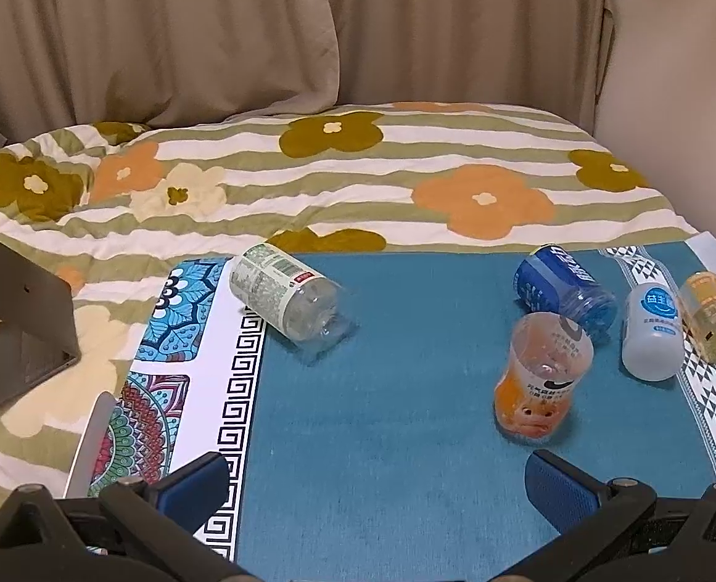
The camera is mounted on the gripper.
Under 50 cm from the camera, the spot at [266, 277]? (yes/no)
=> Yes
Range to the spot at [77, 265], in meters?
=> Approx. 0.869 m
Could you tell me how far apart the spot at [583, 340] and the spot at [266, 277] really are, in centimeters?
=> Approx. 26.1 cm
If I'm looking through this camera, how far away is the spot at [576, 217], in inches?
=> Approx. 34.1 in
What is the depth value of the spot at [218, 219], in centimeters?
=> Approx. 94.4 cm
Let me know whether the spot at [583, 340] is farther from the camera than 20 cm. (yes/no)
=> Yes
